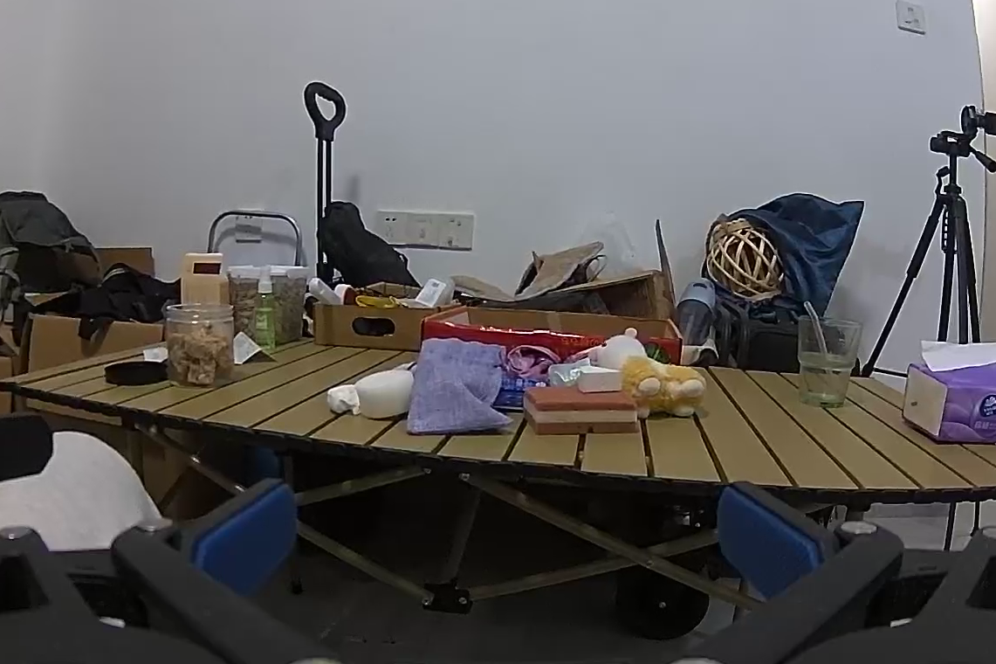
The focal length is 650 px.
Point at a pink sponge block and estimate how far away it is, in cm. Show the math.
Location: (580, 408)
Endpoints: (525, 411), (639, 411)
Span in the image = 639 − 525 = 114 px
True span ≈ 10.9 cm
Depth = focal length × true span ÷ span in the image = 650 × 10.9 ÷ 114 = 62.1 cm
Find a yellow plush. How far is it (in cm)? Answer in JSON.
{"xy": [663, 386], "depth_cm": 66.5}
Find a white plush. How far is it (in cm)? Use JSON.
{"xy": [618, 354], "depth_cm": 70.4}
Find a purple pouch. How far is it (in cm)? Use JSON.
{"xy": [452, 393], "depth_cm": 59.5}
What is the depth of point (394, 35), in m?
1.56
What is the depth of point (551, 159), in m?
1.55
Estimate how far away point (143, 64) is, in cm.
165.2
